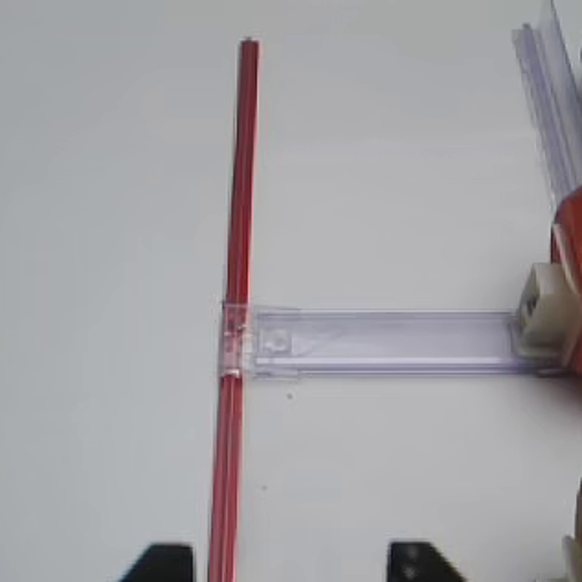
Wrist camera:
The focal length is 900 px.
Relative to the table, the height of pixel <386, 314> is 0.0 in.
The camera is 13.0 in above the table.
